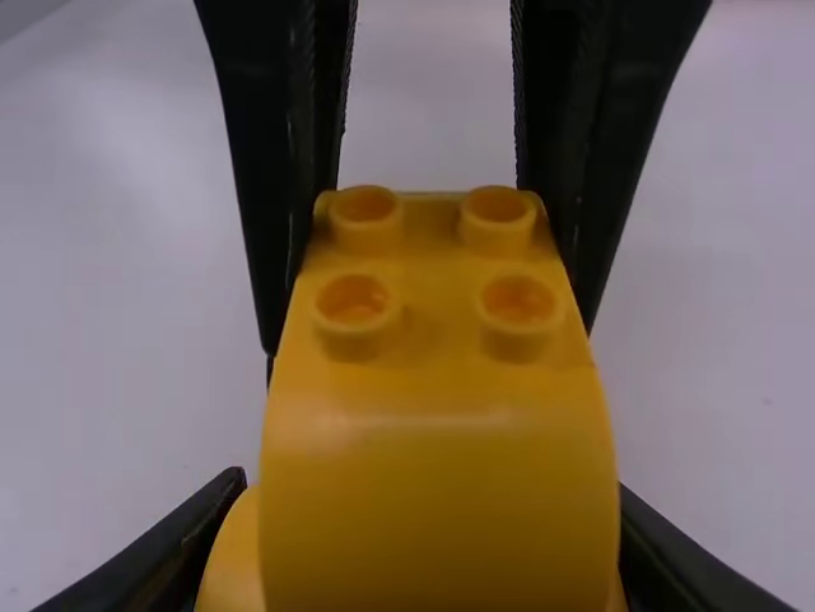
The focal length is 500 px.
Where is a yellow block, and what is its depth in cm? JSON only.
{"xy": [439, 472], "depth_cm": 4.5}
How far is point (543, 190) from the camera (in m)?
0.081
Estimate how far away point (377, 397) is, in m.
0.048
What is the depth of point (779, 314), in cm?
13.7
